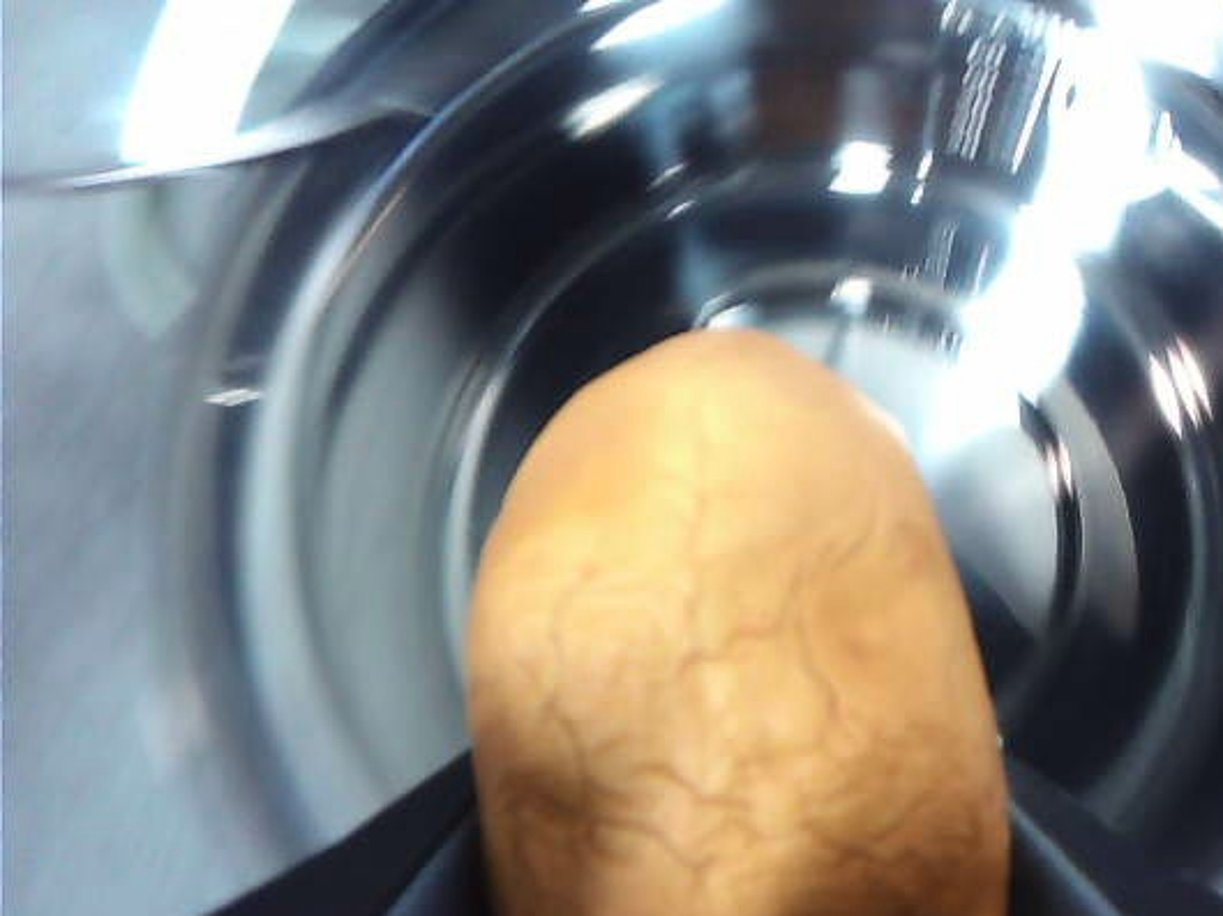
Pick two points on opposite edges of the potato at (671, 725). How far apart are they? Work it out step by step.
Actual span ≈ 4.8 cm
Edge pixels: (475, 736), (993, 709)
Span in the image = √((993 - 475)² + (736 - 709)²) = 519 px
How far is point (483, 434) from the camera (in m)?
0.28
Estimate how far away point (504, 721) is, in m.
0.09
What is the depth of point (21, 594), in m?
0.33
